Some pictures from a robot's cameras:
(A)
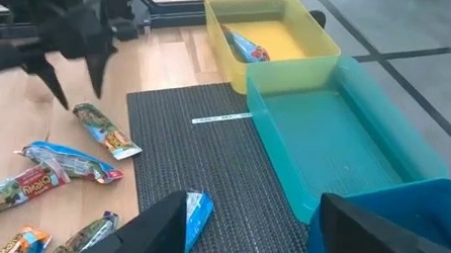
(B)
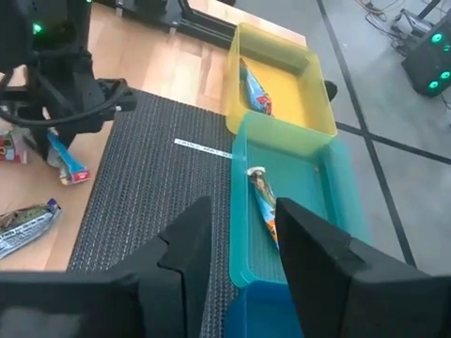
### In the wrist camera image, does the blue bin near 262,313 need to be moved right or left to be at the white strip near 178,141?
left

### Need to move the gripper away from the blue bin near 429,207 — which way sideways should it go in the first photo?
left

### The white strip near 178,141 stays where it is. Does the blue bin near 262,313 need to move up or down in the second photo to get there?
up

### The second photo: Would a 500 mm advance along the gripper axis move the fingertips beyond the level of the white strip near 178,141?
Yes

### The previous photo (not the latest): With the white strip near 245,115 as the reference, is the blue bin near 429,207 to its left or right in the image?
right

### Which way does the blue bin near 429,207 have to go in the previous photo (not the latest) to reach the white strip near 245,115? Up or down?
up

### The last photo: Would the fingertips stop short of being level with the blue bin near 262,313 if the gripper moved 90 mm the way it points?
Yes

